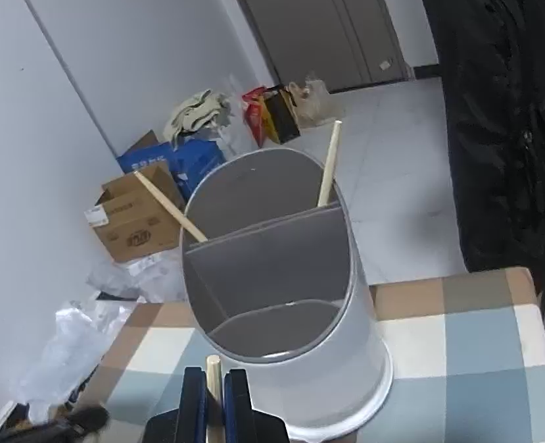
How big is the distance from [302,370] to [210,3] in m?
2.421

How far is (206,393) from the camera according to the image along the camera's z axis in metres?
0.105

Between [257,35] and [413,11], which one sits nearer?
[413,11]

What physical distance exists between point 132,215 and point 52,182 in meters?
0.294

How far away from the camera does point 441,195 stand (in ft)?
3.945

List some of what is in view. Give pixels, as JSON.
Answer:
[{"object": "white divided plastic holder", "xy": [290, 293]}]

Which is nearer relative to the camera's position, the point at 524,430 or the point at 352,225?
the point at 524,430

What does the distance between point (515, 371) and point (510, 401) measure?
27 mm

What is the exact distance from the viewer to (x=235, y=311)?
0.279 meters

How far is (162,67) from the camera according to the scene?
1712 millimetres

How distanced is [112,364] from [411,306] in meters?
0.320

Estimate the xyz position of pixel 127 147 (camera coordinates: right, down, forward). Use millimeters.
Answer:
(-547, -295, 1478)

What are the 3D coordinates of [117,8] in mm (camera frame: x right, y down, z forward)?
(-621, -938, 1480)

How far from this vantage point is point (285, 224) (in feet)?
0.810

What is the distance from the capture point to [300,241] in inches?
9.86

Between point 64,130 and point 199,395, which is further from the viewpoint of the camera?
point 64,130

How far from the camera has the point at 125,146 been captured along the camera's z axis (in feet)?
4.826

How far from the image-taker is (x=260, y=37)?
2425 mm
